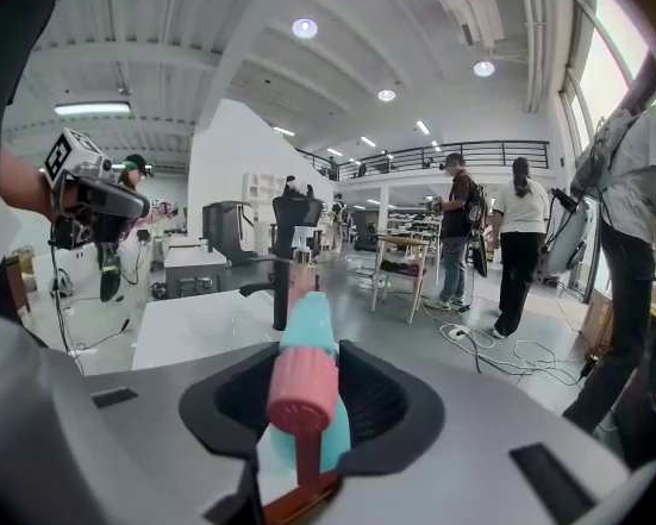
The 3D distance between pixel (217, 147) and pixel (339, 286) comes to 3.61 metres.
As for pixel (382, 336) and pixel (217, 147), the farther away is pixel (217, 147).
The estimated depth of pixel (356, 312) from the camera is 1.70 metres.
Pixel (356, 312) and pixel (235, 186) sit about 3.77 metres from each other.
Out of pixel (235, 186) and pixel (387, 291), the one further from the camera is pixel (235, 186).
